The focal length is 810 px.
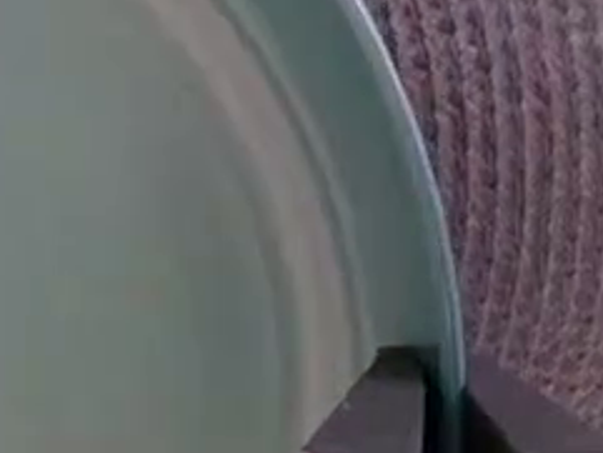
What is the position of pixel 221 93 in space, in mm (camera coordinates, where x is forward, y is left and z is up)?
(127, 12, 20)

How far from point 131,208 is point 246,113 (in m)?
0.025

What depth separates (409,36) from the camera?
13.9 centimetres

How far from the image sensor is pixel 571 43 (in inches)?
5.52

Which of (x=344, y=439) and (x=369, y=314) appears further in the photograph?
(x=369, y=314)

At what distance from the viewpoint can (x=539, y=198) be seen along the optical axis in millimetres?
142

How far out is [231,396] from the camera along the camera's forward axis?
0.134m

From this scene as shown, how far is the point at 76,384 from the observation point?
0.139m

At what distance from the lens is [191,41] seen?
5.00 inches

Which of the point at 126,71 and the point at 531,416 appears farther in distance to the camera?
the point at 126,71

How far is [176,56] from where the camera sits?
12.8 centimetres

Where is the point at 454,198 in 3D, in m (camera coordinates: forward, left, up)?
(0.142, -0.027, 0.005)

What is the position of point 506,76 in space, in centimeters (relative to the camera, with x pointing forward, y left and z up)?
(14.1, -3.6, 2.6)

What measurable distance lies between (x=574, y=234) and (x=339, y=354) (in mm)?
50

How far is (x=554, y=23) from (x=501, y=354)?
6.0cm

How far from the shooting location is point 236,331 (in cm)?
13.3

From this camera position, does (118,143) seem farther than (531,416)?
Yes

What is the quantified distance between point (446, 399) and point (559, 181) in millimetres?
63

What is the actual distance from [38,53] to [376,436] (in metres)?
0.086

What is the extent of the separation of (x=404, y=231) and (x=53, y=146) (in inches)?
2.29

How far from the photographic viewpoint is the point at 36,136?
13.4cm
